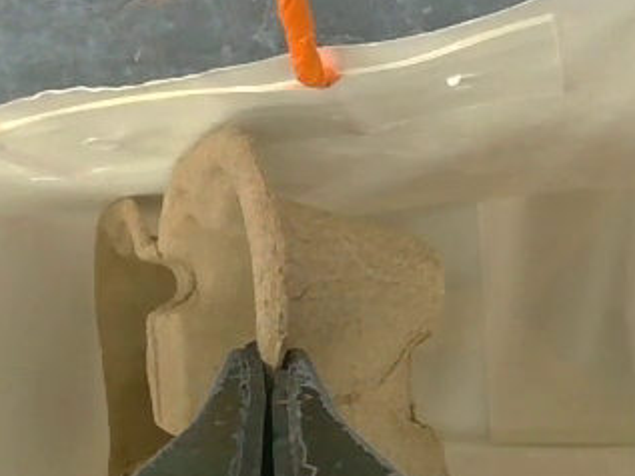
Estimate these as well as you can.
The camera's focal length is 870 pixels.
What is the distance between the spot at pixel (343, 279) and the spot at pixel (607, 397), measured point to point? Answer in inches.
That's roughly 7.8 inches.

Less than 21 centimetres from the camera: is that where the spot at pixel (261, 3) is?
No.

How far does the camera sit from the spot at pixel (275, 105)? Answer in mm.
Roughly 159 millimetres from the viewpoint.

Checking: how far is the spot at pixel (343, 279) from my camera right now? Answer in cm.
16.9 centimetres from the camera.

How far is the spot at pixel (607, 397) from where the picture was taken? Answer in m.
I'd say 0.329 metres.

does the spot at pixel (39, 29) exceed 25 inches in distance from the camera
No.

